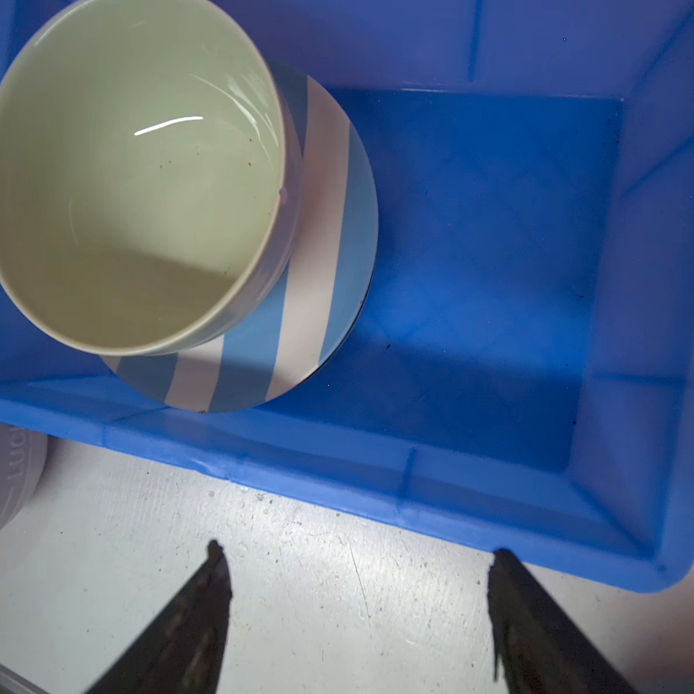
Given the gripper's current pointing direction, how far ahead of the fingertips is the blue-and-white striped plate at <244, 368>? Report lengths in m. Around 0.144 meters.
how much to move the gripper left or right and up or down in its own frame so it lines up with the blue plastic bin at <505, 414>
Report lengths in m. Right 0.093 meters, then down 0.056 meters.
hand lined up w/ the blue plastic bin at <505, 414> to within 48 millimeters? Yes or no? No.
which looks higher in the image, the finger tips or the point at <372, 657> The finger tips.
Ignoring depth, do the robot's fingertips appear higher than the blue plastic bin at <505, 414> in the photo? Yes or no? No.
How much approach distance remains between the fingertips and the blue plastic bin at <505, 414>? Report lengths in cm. Around 13.7 centimeters.
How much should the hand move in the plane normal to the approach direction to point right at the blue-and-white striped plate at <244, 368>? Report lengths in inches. Left 2.6 inches, then down 1.1 inches.
